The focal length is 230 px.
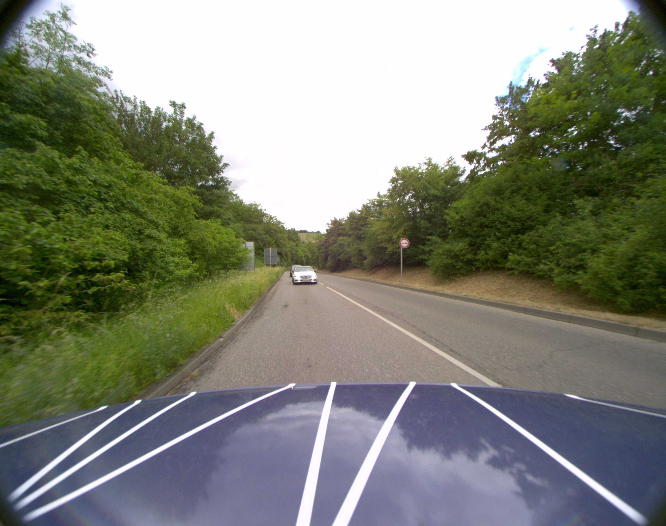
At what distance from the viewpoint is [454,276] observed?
41.2 ft

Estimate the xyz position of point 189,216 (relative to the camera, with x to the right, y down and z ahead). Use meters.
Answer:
(-6.07, -2.08, 9.82)

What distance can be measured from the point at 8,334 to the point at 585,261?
11.7 m

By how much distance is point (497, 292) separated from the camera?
9.22 metres

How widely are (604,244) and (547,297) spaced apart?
2.11 m

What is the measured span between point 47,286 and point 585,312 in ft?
37.2

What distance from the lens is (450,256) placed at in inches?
471

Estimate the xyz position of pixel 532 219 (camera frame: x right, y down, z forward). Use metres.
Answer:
(7.29, -1.68, 8.60)

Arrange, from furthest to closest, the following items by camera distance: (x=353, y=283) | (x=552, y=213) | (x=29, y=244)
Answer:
1. (x=353, y=283)
2. (x=552, y=213)
3. (x=29, y=244)

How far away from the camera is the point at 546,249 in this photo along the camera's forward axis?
25.9 feet

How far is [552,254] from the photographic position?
7.28m

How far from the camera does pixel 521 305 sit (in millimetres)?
7541

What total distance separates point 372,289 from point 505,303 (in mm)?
7477

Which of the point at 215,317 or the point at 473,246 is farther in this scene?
the point at 473,246

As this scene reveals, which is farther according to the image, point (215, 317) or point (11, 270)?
point (215, 317)

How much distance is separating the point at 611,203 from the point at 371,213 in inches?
774

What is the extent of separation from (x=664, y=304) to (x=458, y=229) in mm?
7571

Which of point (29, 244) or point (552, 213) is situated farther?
point (552, 213)

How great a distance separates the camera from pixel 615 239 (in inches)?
229

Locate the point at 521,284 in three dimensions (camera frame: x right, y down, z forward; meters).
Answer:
(7.17, 0.71, 8.95)

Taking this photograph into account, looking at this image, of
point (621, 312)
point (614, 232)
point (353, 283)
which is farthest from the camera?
point (353, 283)

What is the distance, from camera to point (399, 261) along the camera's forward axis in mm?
19109

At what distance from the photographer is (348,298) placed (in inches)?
430
